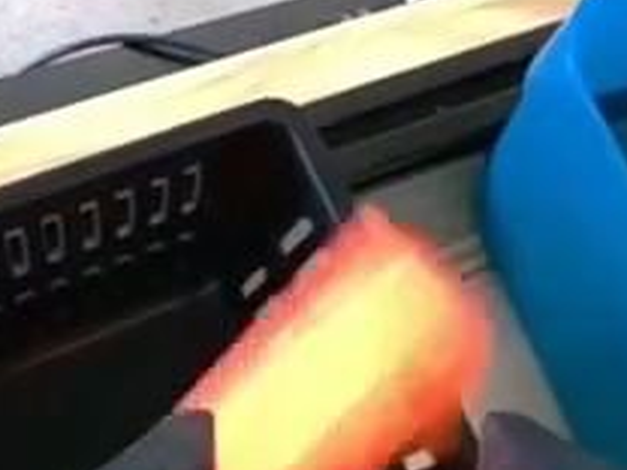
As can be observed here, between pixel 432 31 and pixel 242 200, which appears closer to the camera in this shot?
pixel 242 200

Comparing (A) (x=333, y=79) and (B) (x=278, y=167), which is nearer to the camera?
(B) (x=278, y=167)

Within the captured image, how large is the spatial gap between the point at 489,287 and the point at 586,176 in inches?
2.15

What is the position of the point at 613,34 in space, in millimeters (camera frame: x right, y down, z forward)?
(65, -43, 218)

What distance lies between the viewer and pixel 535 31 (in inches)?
10.06

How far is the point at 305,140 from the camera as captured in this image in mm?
181

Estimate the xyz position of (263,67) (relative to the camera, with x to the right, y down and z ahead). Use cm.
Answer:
(-1.3, -4.1, 24.2)

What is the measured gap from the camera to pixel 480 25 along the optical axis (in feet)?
0.848

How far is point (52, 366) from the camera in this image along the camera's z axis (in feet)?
0.670

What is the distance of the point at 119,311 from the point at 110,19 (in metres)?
1.044

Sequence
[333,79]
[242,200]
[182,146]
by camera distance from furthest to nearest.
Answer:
[333,79] > [242,200] > [182,146]

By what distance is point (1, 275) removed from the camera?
0.180 m

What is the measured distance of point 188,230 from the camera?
20.1 centimetres

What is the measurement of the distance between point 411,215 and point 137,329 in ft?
0.241

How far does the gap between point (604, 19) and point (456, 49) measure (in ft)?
0.164

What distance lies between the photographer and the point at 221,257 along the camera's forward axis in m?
0.214

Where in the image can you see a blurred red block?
(330, 393)

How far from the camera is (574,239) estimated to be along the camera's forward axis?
0.200m
